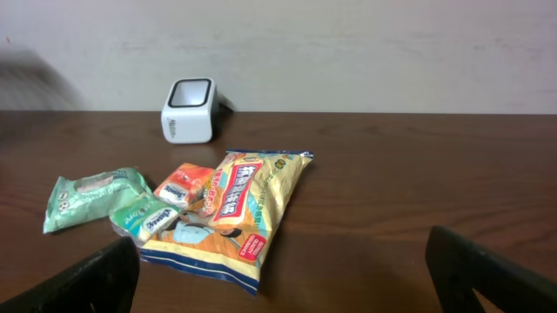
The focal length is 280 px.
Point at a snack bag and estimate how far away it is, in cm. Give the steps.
Position in the image: (83, 199)
Edge pixels: (47, 206), (143, 179)
Size in pixels = sqrt((143 - 47)^2 + (206 - 179)^2) = 100 px
True size ≈ 11.8 cm
Depth = focal length * true size / size in pixels = 280 * 11.8 / 100 = 33.0 cm
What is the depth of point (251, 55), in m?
0.56
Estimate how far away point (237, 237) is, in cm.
27.6
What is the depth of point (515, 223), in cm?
32.0
